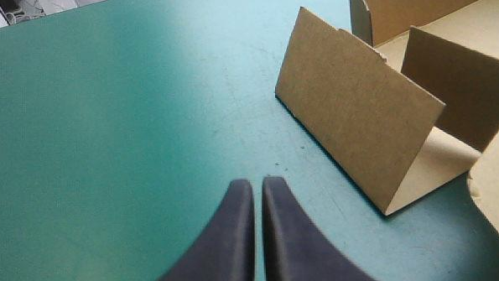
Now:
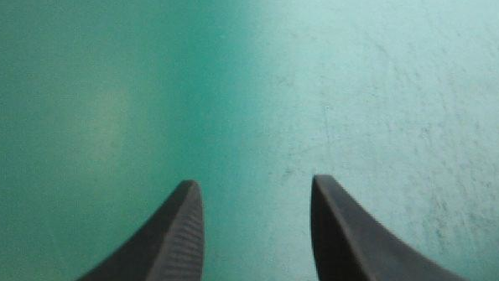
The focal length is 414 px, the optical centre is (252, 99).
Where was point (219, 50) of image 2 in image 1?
[151, 82]
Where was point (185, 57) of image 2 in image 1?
[128, 92]
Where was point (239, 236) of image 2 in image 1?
[188, 176]
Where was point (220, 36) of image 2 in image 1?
[151, 74]
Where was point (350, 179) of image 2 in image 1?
[257, 122]
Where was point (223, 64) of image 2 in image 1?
[156, 88]
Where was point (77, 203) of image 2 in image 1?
[65, 194]
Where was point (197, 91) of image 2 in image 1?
[140, 108]
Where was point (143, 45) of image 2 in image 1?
[95, 94]
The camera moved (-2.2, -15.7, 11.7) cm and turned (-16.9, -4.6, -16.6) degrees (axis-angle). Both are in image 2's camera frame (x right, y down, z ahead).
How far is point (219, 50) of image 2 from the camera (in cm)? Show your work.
Same point in image 1: (151, 82)
Lens distortion: small
Corrected for the turn = (151, 82) rotated by (16.9, 4.6, 16.6) degrees = (208, -68)
Disparity in y = -68 - 50 = -118 px
Pixels from centre = -68 - 99 = -167 px
Depth = (focal length * move down - pixels from centre * move ahead) / disparity = (414 * (-15.7) - (-167) * 11.7) / (-118) = (-6499.8 - (-1953.9)) / (-118) = -4545.9 / (-118) = 38.5 cm
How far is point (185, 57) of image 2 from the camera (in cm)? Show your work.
Same point in image 1: (128, 92)
Lens distortion: small
Corrected for the turn = (128, 92) rotated by (16.9, 4.6, 16.6) degrees = (182, -64)
Disparity in y = -64 - 57 = -121 px
Pixels from centre = -64 - 99 = -163 px
Depth = (focal length * move down - pixels from centre * move ahead) / disparity = (414 * (-15.7) - (-163) * 11.7) / (-121) = (-6499.8 - (-1907.1)) / (-121) = -4592.7 / (-121) = 38.0 cm
